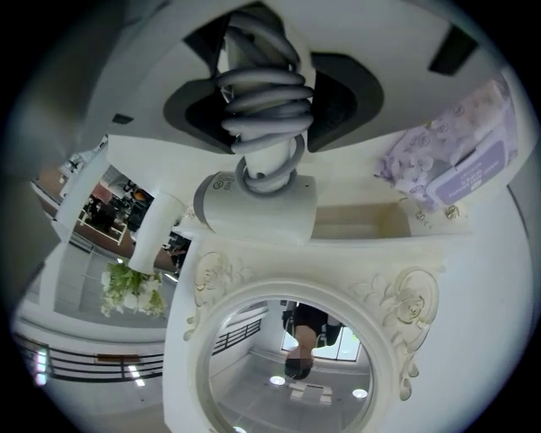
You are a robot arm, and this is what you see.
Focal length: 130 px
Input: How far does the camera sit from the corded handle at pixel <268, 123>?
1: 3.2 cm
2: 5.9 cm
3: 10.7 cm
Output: 2
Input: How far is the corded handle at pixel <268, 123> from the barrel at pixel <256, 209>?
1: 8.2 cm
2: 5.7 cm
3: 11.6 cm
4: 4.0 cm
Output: 2
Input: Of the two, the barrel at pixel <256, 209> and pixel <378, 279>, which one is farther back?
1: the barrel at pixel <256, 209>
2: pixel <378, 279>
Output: 2
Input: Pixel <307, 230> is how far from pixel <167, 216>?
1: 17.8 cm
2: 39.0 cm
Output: 2
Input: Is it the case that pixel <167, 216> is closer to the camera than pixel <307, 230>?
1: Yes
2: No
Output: 2
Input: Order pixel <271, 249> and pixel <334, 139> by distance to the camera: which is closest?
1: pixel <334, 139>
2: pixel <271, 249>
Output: 1
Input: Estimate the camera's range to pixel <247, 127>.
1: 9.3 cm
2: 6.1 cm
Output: 2
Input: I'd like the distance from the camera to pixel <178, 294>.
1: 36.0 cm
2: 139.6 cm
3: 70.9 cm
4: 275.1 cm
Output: 1
